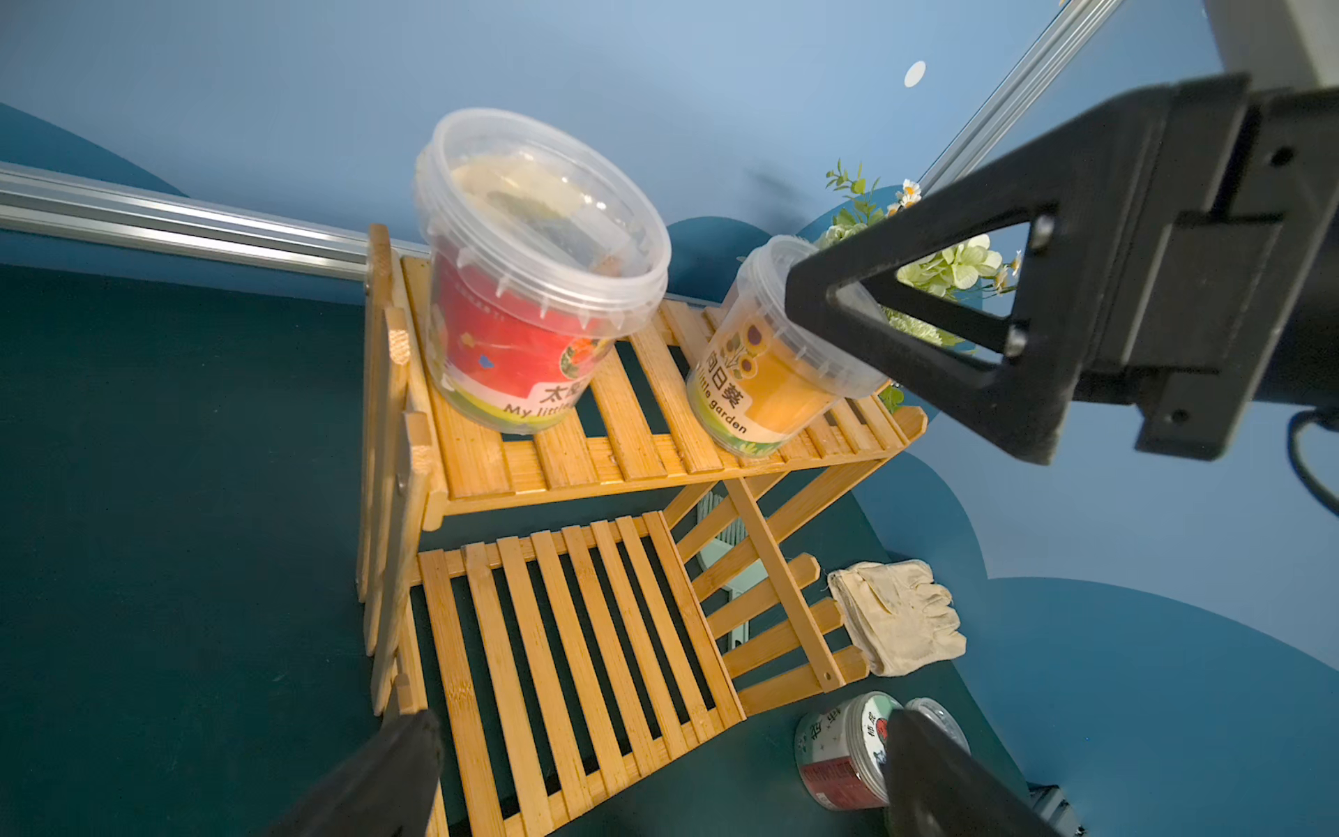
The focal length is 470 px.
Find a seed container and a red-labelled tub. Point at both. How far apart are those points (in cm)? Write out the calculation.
Seed container: at (768, 384), depth ≈ 17.3 cm
Red-labelled tub: at (522, 290), depth ≈ 11.0 cm
Offset across the image ≈ 7.3 cm
Depth offset = 17.3 - 11.0 = 6.3 cm
Distance = √(offset across the image² + depth offset²) = √(7.3² + 6.3²) = 9.6 cm
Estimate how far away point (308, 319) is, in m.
0.443
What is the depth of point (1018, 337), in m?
0.100
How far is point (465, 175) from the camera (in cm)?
11.7
